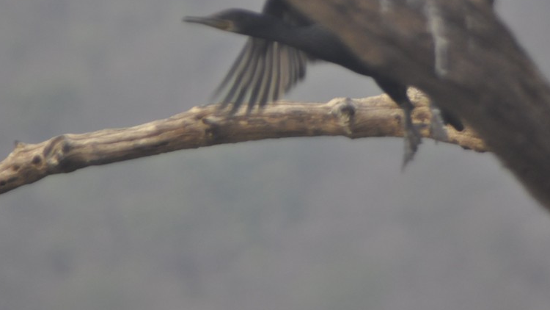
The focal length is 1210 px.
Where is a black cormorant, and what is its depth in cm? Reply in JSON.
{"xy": [308, 46], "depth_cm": 199.9}
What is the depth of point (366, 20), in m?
1.469
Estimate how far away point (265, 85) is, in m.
2.152
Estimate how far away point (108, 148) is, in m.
2.162
